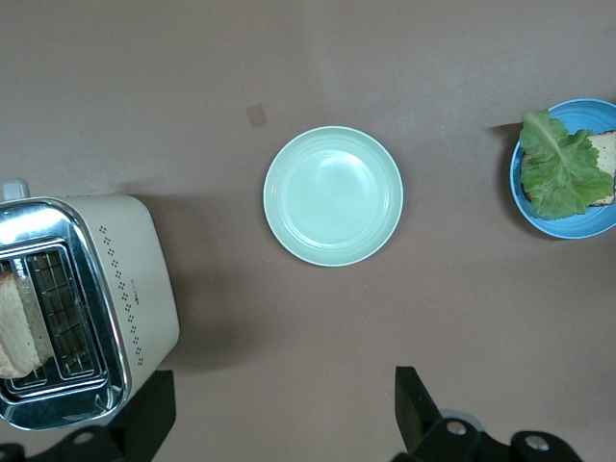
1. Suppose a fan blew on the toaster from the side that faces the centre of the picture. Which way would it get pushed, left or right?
left
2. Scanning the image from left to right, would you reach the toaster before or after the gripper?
before
